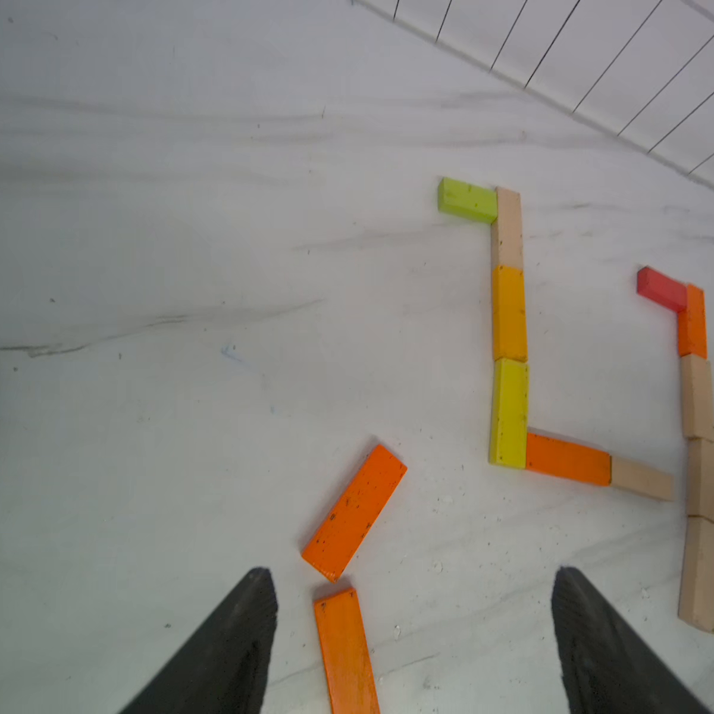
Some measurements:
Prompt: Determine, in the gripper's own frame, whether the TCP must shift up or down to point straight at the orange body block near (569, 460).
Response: Down.

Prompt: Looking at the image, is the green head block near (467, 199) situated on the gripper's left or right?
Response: Right.

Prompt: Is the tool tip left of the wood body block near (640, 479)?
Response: Yes.

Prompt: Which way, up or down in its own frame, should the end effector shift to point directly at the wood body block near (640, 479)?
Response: Down.

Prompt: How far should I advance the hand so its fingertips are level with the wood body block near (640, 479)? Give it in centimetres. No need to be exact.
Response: 23 centimetres.

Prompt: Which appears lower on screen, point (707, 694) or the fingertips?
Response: Point (707, 694).

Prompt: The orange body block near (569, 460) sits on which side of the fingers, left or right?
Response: Right.

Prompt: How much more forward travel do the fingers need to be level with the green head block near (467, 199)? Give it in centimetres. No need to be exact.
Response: 36 centimetres.

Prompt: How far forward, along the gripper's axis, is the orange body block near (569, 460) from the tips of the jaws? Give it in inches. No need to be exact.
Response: 9 inches.

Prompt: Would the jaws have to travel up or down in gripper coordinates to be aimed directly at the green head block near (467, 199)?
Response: Up.

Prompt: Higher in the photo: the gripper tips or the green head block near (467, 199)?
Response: The green head block near (467, 199).

